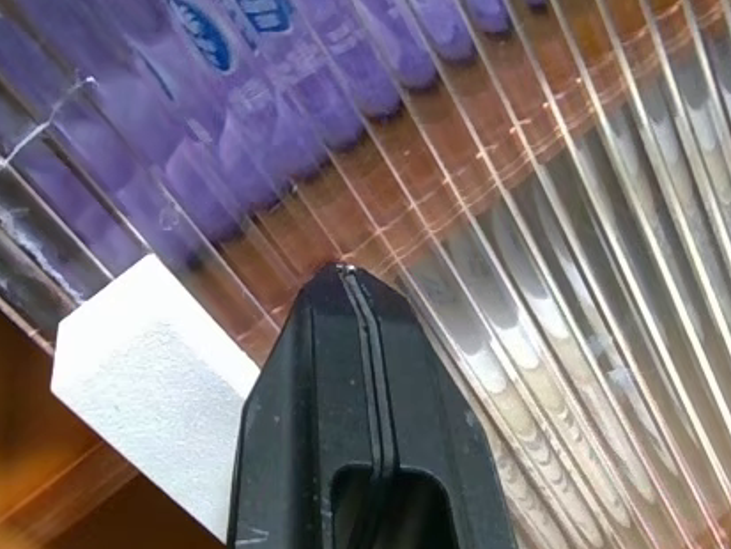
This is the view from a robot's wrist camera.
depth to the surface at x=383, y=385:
8 cm
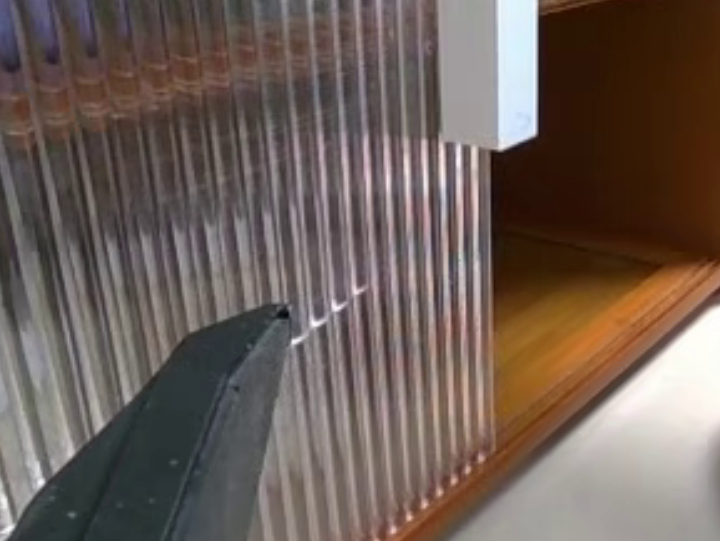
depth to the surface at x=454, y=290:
28 cm
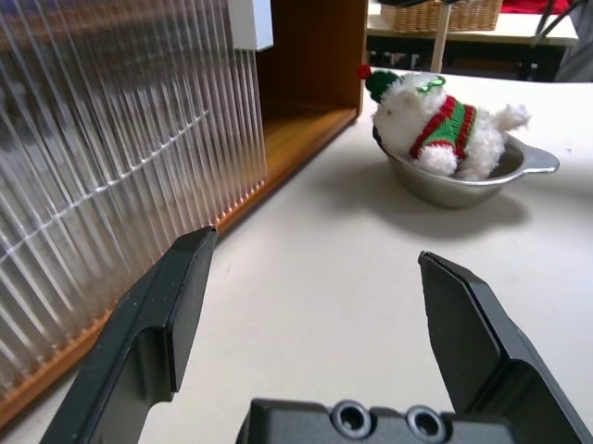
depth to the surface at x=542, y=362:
7 cm
